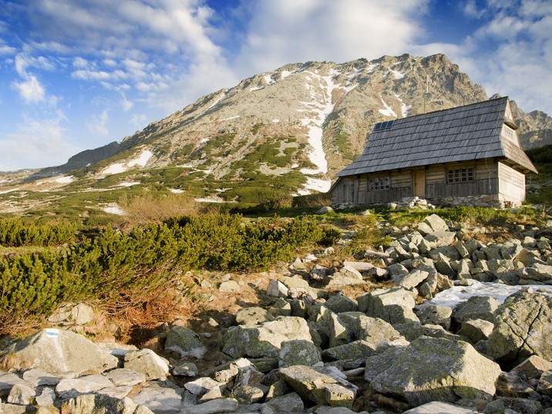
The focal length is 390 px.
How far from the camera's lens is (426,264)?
39.2 ft

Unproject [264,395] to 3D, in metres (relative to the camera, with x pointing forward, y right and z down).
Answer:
(5.11, -0.16, 2.45)

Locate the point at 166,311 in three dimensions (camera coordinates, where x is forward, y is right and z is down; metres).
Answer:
(9.01, -2.51, 2.39)

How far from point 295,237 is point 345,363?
7840 millimetres

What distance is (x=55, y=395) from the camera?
469 cm

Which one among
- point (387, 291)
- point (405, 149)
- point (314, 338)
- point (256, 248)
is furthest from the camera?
point (405, 149)

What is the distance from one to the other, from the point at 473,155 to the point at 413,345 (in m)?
22.0

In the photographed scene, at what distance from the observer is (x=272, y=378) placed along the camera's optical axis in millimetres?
5559

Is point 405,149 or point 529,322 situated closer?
point 529,322

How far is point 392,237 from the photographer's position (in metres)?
16.3

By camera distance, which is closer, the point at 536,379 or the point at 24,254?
the point at 536,379

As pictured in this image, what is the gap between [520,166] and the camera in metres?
25.7

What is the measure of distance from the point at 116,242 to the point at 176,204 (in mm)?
14168

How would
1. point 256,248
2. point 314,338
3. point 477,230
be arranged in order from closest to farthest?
point 314,338
point 256,248
point 477,230

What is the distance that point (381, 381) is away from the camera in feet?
16.5

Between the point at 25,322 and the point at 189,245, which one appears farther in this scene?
the point at 189,245

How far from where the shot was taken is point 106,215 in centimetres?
4002

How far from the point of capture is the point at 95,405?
14.3 ft

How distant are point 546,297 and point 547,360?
1406 millimetres

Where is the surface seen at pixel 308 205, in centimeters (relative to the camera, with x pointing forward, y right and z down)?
(3432, 283, -13)

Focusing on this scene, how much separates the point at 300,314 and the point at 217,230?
13.5 ft

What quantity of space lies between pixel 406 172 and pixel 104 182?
63890 millimetres

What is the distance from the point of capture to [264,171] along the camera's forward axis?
7578cm
